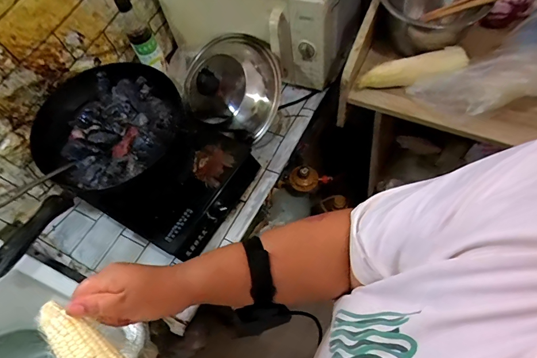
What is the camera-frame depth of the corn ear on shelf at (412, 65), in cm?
70.1
